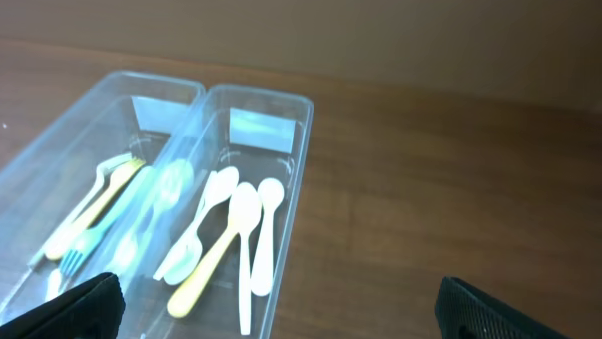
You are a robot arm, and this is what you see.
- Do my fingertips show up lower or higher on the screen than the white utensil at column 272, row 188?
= lower
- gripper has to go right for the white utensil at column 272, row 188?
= nope
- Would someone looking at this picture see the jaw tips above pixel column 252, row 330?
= yep
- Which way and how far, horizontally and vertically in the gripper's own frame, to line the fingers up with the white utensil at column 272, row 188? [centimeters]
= left 1.1, down 12.1
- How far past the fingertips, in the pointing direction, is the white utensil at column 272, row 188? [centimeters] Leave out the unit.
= 29.8
